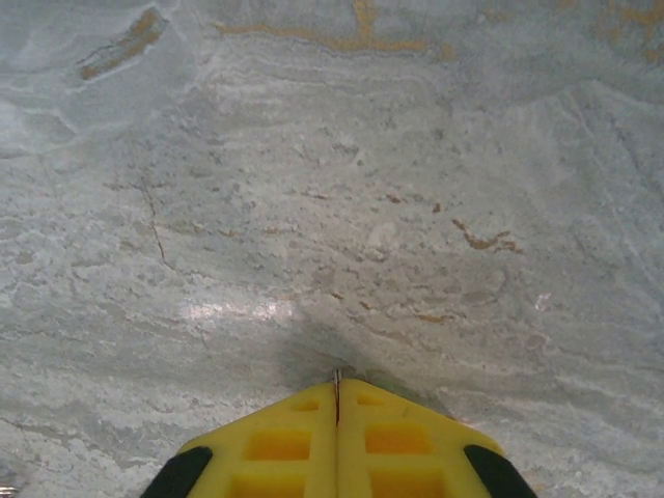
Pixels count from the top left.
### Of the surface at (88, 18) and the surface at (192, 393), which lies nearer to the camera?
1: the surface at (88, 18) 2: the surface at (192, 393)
1

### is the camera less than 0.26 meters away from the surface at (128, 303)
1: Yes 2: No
1

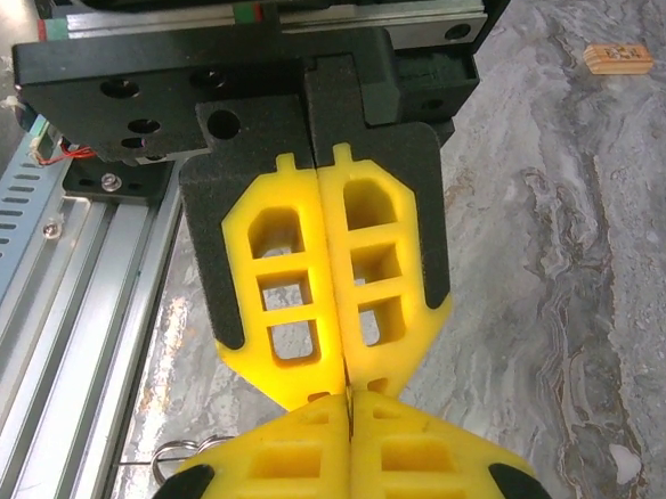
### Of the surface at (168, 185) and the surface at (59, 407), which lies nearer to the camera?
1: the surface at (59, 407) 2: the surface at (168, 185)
1

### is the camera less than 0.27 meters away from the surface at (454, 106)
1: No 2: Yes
2

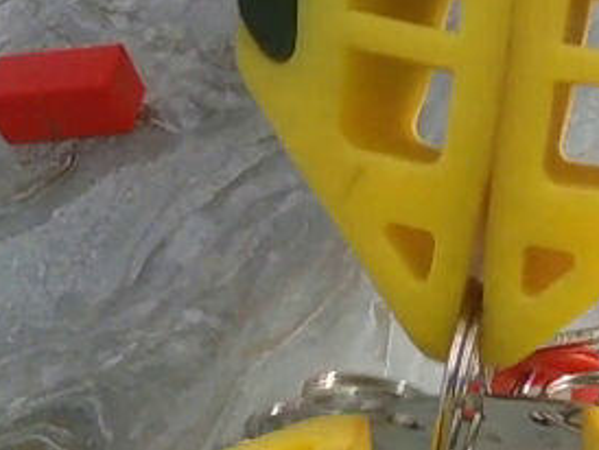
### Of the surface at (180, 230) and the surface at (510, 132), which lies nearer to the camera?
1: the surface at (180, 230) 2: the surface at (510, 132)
2

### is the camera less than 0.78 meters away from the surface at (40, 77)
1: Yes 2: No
1

